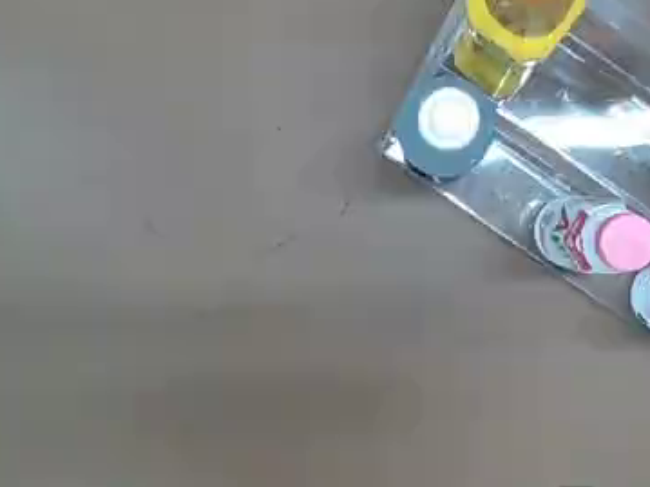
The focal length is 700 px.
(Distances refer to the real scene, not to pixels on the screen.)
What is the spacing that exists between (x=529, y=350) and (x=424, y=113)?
31.5 cm

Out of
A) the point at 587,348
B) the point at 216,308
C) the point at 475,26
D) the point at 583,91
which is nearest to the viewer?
the point at 475,26

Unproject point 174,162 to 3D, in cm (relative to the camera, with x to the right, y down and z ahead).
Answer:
(-14.3, -7.9, 69.5)

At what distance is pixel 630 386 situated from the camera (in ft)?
2.125

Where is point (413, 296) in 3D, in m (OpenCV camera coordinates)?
(0.086, 0.051, 0.671)

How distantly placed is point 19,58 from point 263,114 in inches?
9.61

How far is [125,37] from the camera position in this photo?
69.4cm

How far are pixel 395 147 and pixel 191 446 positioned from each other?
356 millimetres

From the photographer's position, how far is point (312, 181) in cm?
67.8

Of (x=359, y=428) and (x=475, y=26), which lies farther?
(x=359, y=428)

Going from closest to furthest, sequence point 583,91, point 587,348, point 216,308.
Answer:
point 583,91, point 587,348, point 216,308

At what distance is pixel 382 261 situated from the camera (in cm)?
67.3

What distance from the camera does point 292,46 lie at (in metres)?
0.672

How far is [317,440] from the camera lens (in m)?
0.692

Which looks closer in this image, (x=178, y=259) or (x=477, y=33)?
(x=477, y=33)

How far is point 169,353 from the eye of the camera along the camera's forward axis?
0.707 metres

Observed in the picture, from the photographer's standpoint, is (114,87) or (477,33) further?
(114,87)

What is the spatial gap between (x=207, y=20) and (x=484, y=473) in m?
0.512

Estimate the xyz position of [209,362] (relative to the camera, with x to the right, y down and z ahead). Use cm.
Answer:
(-11.2, 11.7, 70.2)

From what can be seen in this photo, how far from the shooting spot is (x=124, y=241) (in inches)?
27.79

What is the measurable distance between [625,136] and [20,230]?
57.6 centimetres

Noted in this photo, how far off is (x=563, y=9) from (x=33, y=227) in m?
0.551

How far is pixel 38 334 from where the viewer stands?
0.723 m
